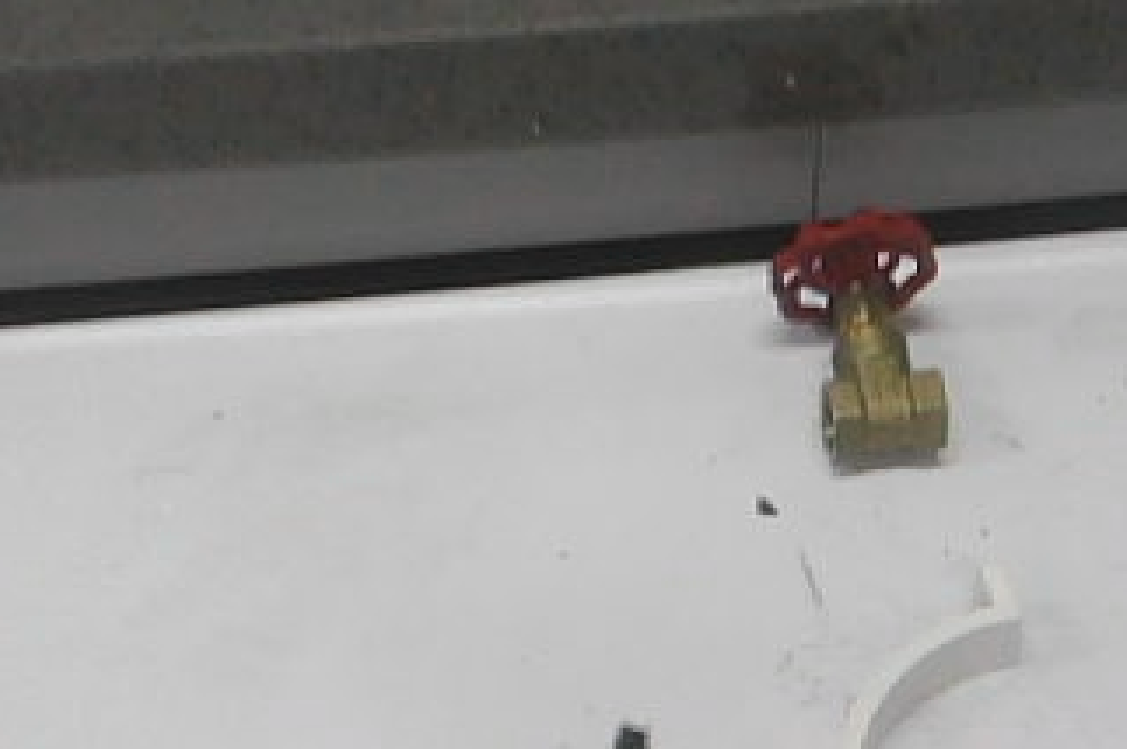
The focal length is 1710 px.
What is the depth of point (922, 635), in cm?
43.6
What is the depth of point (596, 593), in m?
0.474
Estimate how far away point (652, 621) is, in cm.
46.6
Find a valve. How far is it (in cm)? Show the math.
Location: (841, 274)
Opposite edges: (848, 220), (874, 460)
Size in pixels = sqrt((874 - 848)^2 + (460 - 220)^2) = 241 px
Actual size: about 7.2 cm
Distance from the camera = focal length * actual size / size in pixels = 1710 * 7.2 / 241 = 51.1 cm
